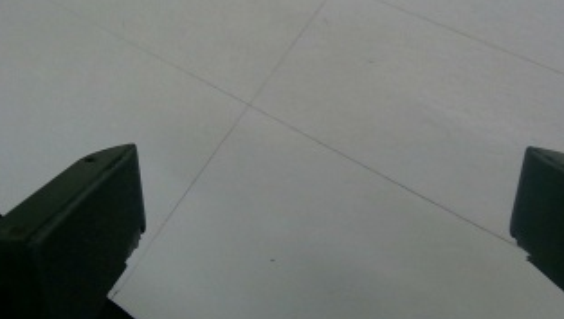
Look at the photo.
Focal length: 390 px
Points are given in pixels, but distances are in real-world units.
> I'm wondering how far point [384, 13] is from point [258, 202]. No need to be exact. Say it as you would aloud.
Thirteen centimetres
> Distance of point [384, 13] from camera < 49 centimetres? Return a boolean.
True
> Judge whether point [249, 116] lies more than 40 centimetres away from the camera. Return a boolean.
False
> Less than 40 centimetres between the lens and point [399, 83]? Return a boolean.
True
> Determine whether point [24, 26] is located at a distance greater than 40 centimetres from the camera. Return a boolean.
False
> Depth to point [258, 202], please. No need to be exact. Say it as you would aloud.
Eighteen centimetres
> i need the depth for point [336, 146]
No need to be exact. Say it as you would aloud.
Nineteen centimetres
